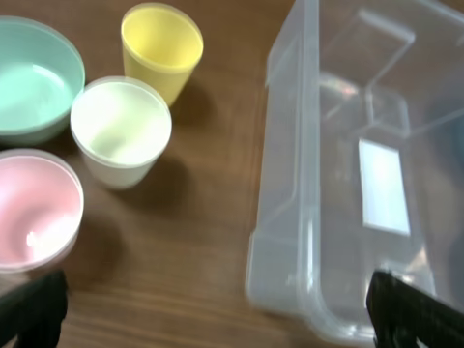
Q1. Rotating the image by a half turn, which half holds the pink cup seen at x=17, y=201, right or left?
A1. right

Q2. If the photo were mistakenly rotated 180 degrees and then flipped left-to-right, which side of centre would the pink cup seen at x=17, y=201 be on, left or right?
A2. left

Q3. Which of the pink cup seen at x=17, y=201 or the yellow cup seen at x=161, y=34 sits with a smaller gap to the image's lower border?
A3. the pink cup

